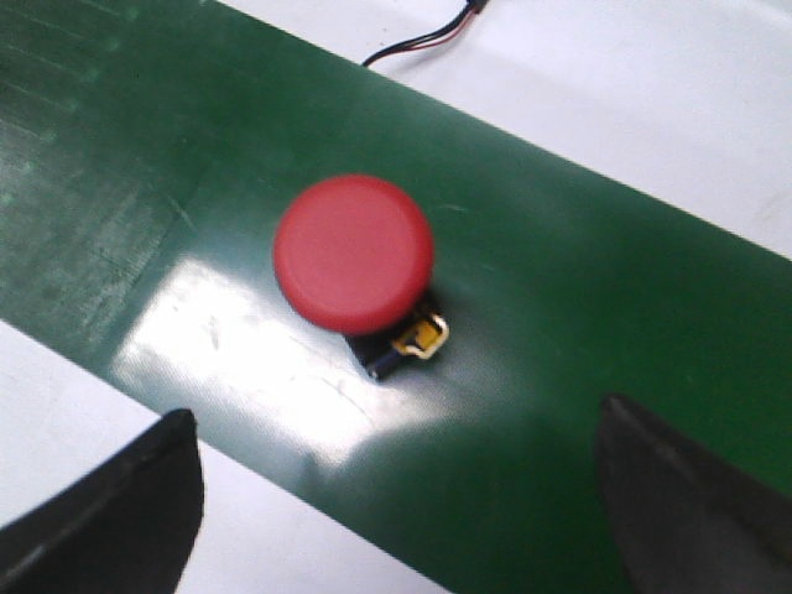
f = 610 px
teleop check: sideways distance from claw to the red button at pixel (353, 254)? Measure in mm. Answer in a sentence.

I'd say 13 mm left.

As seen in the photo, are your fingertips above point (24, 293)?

No.

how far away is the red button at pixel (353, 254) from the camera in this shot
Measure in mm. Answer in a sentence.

Its depth is about 145 mm.

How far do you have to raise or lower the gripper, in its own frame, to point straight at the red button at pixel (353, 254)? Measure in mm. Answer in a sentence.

That's 26 mm up, gripper frame.

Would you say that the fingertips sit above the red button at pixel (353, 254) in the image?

No.

